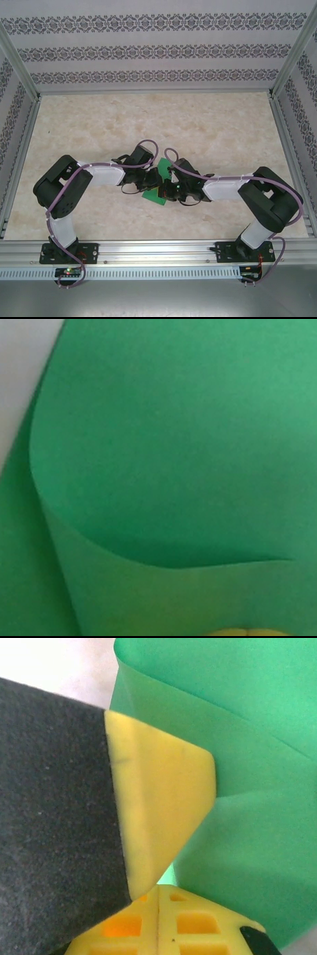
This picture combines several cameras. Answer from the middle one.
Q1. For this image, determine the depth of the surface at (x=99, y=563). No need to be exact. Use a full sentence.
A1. From the viewpoint of this photo, the surface at (x=99, y=563) is 3 in away.

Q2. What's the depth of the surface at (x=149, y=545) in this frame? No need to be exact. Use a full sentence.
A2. The surface at (x=149, y=545) has a depth from the camera of 3 in.

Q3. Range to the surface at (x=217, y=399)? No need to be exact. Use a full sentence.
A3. The camera is separated from the surface at (x=217, y=399) by 3 in.

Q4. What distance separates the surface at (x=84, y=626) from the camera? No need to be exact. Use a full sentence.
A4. From the viewpoint of this photo, the surface at (x=84, y=626) is 3 in away.

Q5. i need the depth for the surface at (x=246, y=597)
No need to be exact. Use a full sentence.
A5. The z-distance from the camera to the surface at (x=246, y=597) is 4 in.

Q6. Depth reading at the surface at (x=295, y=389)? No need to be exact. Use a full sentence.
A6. The image puts the surface at (x=295, y=389) at a depth of 3 in.

